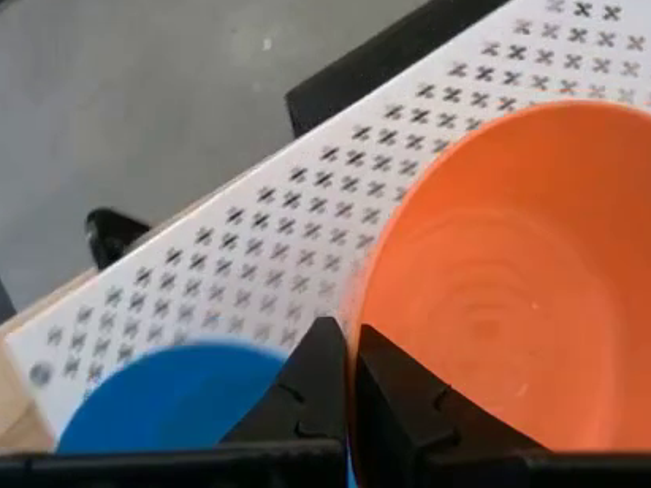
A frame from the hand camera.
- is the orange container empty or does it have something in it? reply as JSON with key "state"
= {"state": "empty"}
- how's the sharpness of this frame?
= soft, a bit blurry
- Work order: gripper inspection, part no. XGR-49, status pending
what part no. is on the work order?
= The part number is XGR-49.
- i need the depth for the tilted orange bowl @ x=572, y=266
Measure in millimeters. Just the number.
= 153
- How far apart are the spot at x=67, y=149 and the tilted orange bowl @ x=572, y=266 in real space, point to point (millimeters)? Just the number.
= 1357
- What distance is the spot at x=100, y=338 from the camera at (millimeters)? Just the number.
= 218
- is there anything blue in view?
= yes, a blue round item
